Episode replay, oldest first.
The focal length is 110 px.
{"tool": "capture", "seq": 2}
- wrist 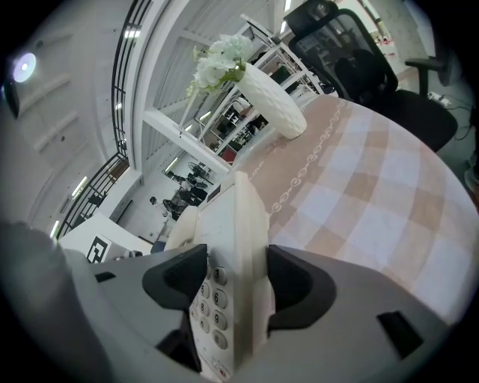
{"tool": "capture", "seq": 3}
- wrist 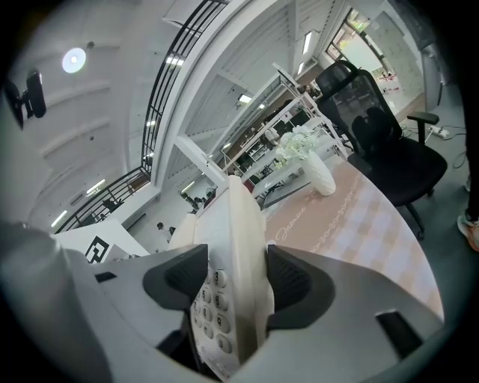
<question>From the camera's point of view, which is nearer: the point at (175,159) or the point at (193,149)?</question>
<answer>The point at (193,149)</answer>
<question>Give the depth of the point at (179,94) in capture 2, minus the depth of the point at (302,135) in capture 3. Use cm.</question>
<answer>209 centimetres</answer>
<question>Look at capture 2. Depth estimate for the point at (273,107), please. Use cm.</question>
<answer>19 centimetres</answer>
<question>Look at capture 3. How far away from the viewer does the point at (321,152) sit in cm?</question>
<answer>143 centimetres</answer>
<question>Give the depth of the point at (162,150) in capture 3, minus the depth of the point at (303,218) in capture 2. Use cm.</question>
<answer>225 centimetres</answer>
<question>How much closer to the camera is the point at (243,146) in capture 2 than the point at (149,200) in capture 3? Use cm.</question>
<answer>52 centimetres</answer>
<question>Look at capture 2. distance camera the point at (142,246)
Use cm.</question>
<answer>141 centimetres</answer>
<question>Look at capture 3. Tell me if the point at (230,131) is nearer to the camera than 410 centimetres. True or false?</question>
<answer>True</answer>
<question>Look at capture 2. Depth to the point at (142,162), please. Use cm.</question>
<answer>262 centimetres</answer>
